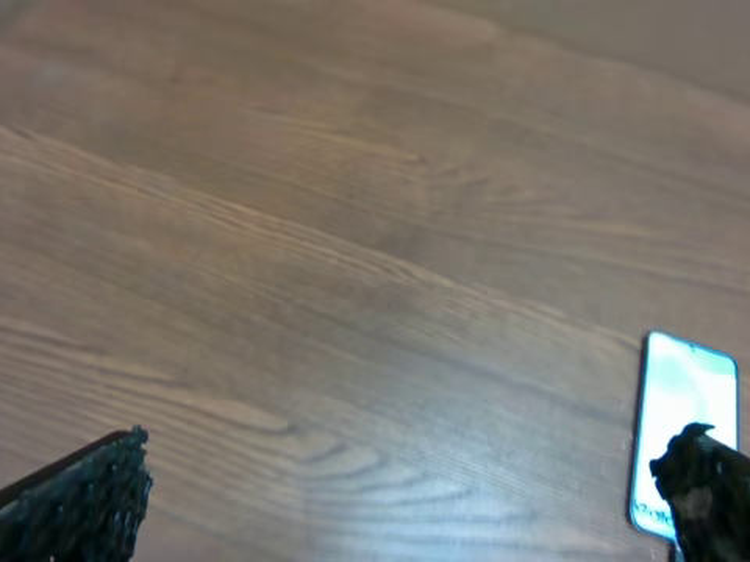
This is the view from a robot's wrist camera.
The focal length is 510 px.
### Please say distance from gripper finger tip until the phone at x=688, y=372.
15.9 in

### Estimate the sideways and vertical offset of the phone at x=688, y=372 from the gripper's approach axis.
9.7 in right, then 6.9 in down

